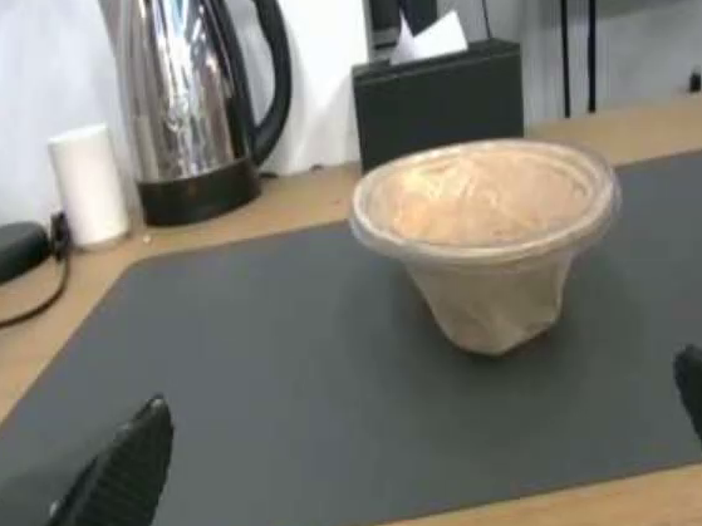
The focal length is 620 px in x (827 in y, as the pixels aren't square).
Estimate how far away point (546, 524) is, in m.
0.242
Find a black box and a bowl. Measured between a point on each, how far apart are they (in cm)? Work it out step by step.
Black box: pixel (455, 98), depth: about 72.0 cm
Bowl: pixel (489, 220), depth: about 43.8 cm
Gap across the image: about 14.9 cm
Depth gap = 72.0 - 43.8 = 28.2 cm
Distance = sqrt(gap across the image^2 + depth gap^2) = sqrt(14.9^2 + 28.2^2) = 31.9 cm
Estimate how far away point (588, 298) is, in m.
0.388
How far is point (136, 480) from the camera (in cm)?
10.1
